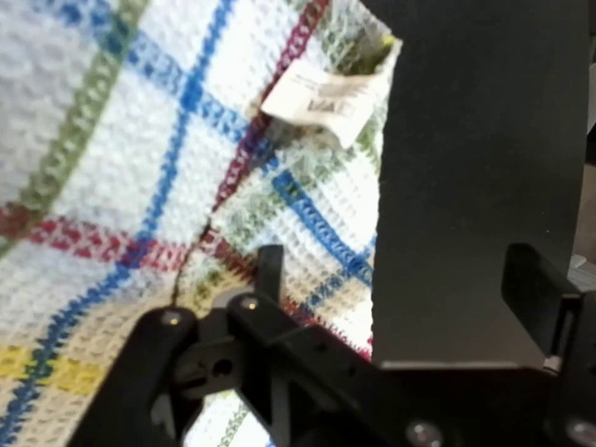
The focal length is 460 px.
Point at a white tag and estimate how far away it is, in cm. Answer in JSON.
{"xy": [323, 102], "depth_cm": 14.1}
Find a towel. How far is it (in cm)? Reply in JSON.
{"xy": [119, 124], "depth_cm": 10.6}
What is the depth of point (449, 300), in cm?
27.5
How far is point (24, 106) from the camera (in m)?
0.091
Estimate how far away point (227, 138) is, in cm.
13.4
